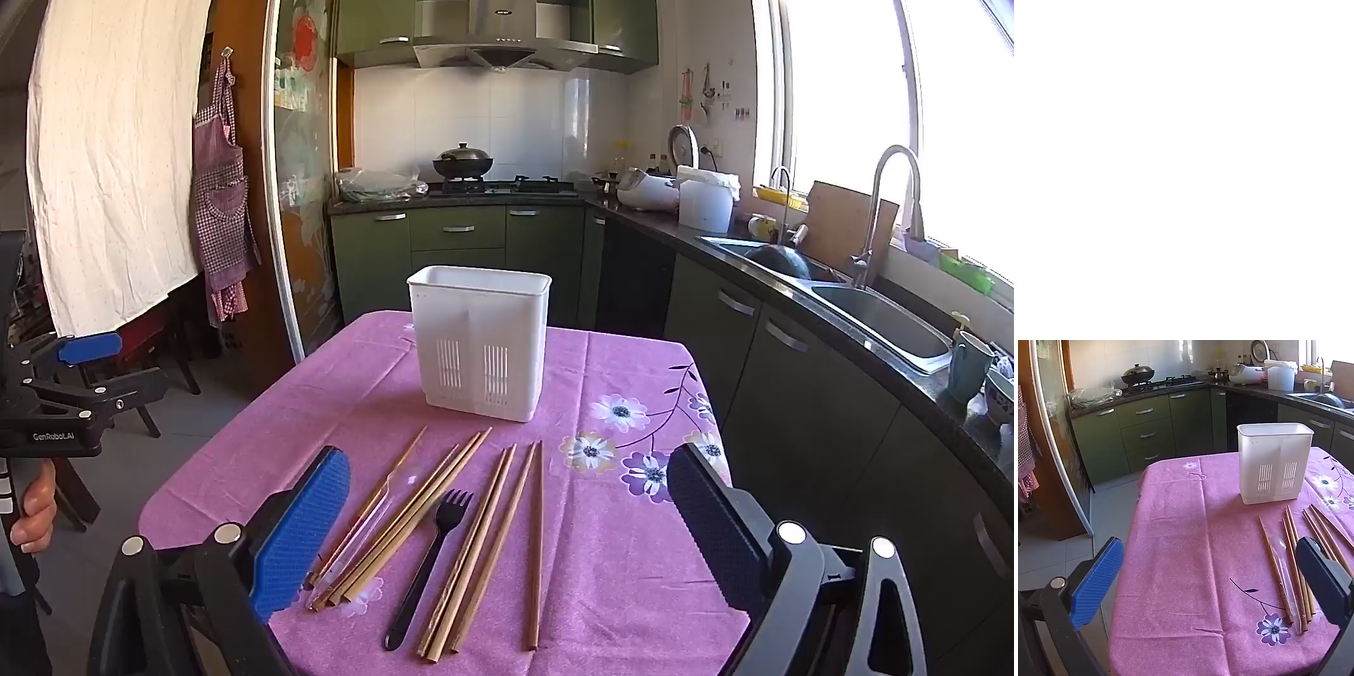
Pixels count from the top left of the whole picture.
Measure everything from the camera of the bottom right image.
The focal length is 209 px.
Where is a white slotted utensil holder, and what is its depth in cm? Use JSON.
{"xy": [1274, 462], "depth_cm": 37.9}
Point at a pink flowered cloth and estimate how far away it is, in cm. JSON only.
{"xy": [1184, 558], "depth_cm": 33.1}
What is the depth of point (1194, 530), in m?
0.386
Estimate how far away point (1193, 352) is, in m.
2.064
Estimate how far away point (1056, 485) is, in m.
1.047
